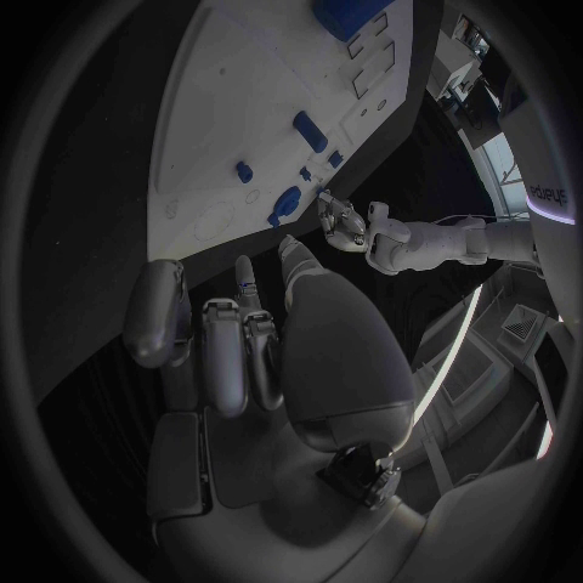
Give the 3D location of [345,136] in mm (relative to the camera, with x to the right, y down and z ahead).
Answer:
(104, -223, 232)

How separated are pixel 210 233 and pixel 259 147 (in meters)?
0.126

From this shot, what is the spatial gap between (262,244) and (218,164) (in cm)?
32.3

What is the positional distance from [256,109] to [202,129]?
46 millimetres

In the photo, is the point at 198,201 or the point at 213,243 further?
the point at 213,243

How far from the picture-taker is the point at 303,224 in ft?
1.878

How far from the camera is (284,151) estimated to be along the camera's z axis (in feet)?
0.537

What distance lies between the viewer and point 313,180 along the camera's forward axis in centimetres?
31.4

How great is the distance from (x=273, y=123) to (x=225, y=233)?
162 millimetres

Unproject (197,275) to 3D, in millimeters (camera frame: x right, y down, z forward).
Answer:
(-179, -26, 295)

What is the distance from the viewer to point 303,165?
0.795 ft

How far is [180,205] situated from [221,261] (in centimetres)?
19.9

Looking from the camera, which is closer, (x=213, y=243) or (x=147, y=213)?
(x=147, y=213)

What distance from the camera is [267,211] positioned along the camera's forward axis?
294 mm

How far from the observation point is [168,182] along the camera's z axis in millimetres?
95

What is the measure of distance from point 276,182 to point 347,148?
0.181m

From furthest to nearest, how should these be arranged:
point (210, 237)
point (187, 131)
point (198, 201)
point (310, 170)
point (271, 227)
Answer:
1. point (271, 227)
2. point (310, 170)
3. point (210, 237)
4. point (198, 201)
5. point (187, 131)

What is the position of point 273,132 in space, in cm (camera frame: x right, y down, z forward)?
(-1.3, -12.4, 13.1)

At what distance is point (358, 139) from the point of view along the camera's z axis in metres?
0.264

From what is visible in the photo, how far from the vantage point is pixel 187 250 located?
0.667 ft

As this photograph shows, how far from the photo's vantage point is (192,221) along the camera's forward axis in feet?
0.555

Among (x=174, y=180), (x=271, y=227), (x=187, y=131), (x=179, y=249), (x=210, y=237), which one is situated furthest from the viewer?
(x=271, y=227)
